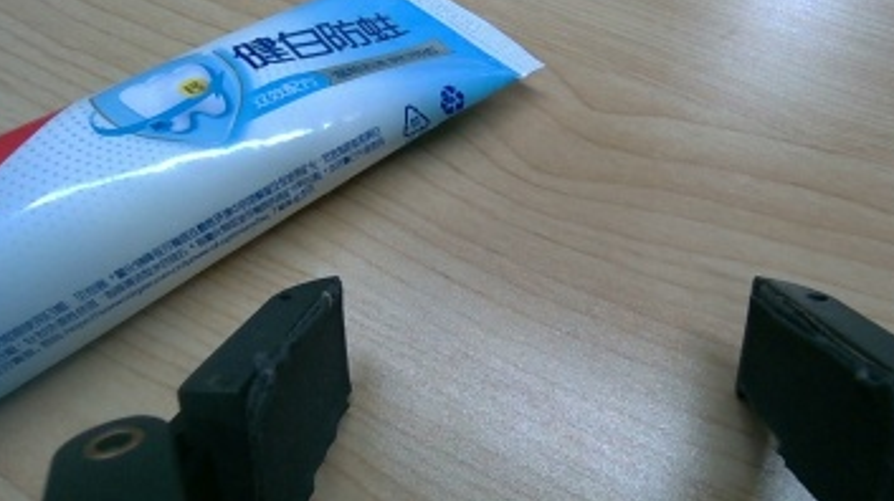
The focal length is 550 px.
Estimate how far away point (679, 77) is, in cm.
14.6
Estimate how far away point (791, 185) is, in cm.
12.9
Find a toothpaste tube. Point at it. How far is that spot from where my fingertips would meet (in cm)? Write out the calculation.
Where the fingertips would meet: at (539, 312), depth ≈ 11.2 cm
Toothpaste tube: at (125, 188), depth ≈ 9.6 cm
Forward = object depth - fingertip depth = 9.6 - 11.2 = -1.6 cm
Right of the fingertips ≈ -7.4 cm
Down from the fingertips ≈ -2.3 cm
Distance = √(forward² + right² + down²) = √((-1.6)² + (-7.4)² + (-2.3)²) = 7.9 cm
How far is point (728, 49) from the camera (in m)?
0.152
